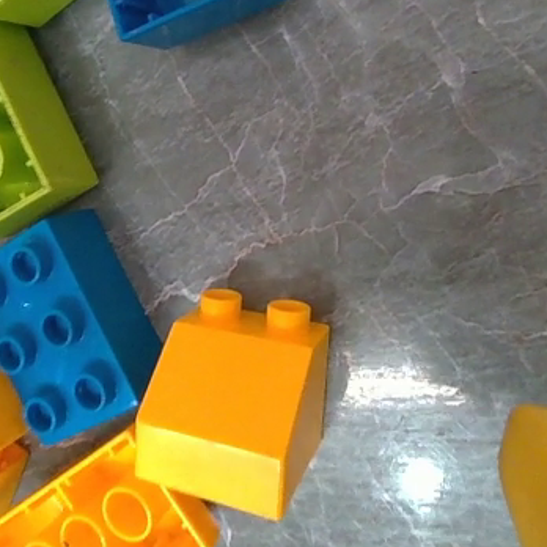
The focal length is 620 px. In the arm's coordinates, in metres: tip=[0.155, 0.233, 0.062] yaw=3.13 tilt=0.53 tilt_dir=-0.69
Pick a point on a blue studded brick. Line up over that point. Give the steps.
Blue studded brick: at (55, 319)
Going straight down, the gripper lands at: (299, 363)
Offset right in the image ≈ -0.058 m
Offset up in the image ≈ 0.001 m
Image right, in the arm's axes = (cos(yaw), sin(yaw)) = (cos(3.13), sin(3.13)) = (-1.000, 0.012)
Image up, in the arm's axes = (-sin(yaw), cos(yaw)) = (-0.012, -1.000)
Move = offset right · image right + offset up · image up = -0.058 · (-1.000, 0.012) + 0.001 · (-0.012, -1.000) = (0.058, -0.002) m
Target = tip + move = (0.155, 0.233) + (0.058, -0.002) = (0.213, 0.231) m
Distance to move = √(0.058² + (-0.002)²) = 0.058 m
Lined up already (within 0.02 m)? 0.058 ≥ 0.02, so no
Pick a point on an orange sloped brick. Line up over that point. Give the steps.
Orange sloped brick: at (236, 406)
Going straight down, the gripper lands at: (299, 363)
Offset right in the image ≈ -0.010 m
Offset up in the image ≈ -0.007 m
Image right, in the arm's axes = (cos(yaw), sin(yaw)) = (cos(3.13), sin(3.13)) = (-1.000, 0.012)
Image up, in the arm's axes = (-sin(yaw), cos(yaw)) = (-0.012, -1.000)
Move = offset right · image right + offset up · image up = -0.010 · (-1.000, 0.012) + (-0.007) · (-0.012, -1.000) = (0.010, 0.007) m
Target = tip + move = (0.155, 0.233) + (0.010, 0.007) = (0.165, 0.240) m
Distance to move = √(0.010² + 0.007²) = 0.012 m
Lined up already (within 0.02 m)? 0.012 < 0.02, so yes
